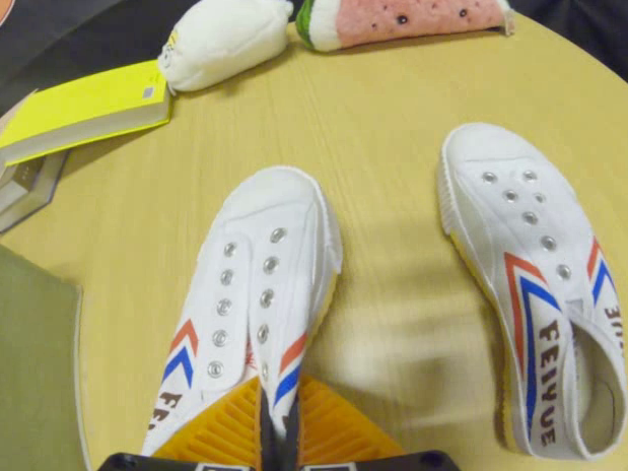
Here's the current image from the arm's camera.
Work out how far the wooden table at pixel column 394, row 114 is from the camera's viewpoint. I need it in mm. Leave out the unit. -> 287
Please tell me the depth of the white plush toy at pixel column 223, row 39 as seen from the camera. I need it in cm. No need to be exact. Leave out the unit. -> 31
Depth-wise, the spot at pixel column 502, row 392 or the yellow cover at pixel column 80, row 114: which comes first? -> spot at pixel column 502, row 392
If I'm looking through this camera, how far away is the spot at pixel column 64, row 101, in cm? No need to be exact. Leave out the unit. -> 34
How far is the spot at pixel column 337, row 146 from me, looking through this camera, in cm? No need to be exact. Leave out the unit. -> 28
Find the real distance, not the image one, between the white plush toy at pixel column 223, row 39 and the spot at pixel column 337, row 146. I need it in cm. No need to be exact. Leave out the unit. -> 22
